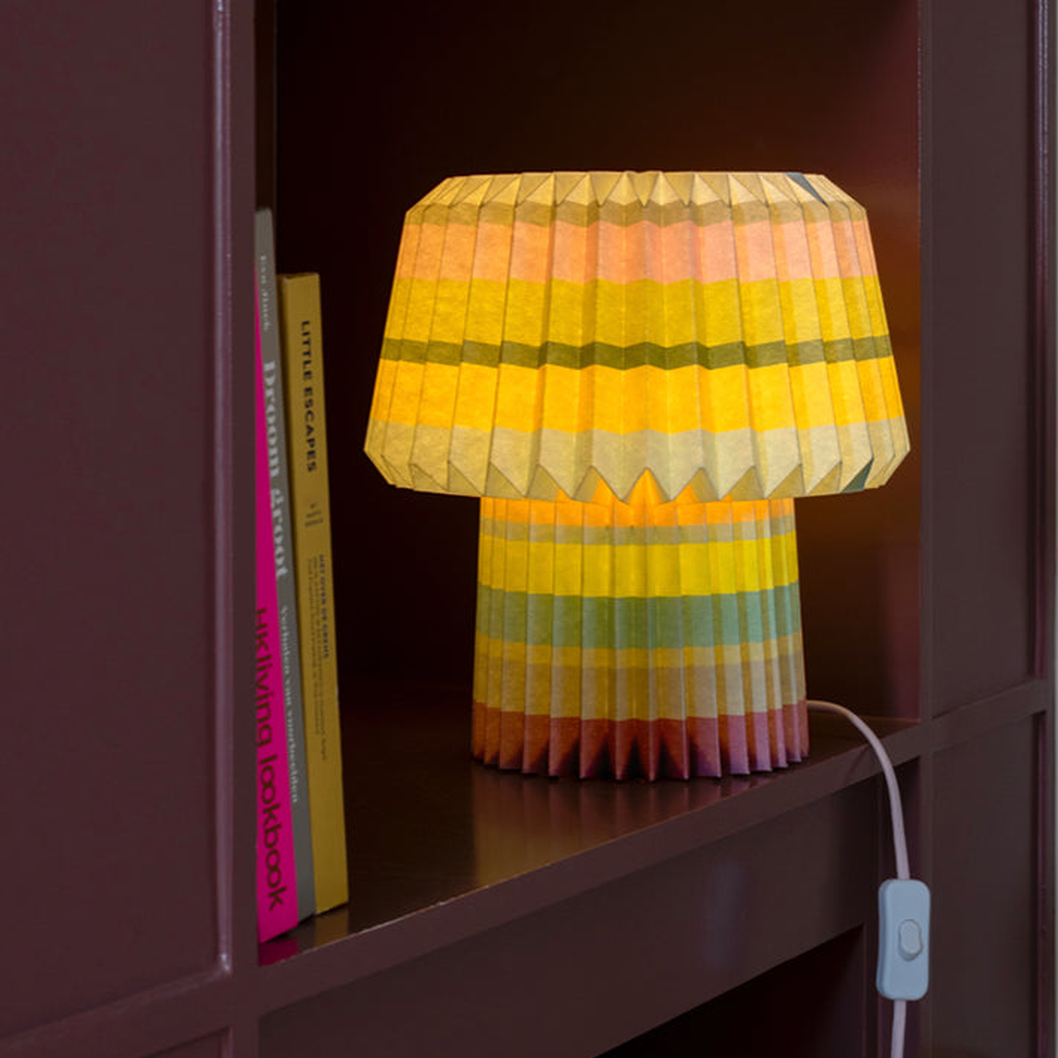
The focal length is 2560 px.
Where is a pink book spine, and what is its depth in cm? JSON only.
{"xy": [272, 717], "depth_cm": 93.6}
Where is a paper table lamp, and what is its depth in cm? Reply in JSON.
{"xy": [639, 445], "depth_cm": 112.7}
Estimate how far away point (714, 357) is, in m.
1.136
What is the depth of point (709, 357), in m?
1.136
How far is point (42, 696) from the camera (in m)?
0.810
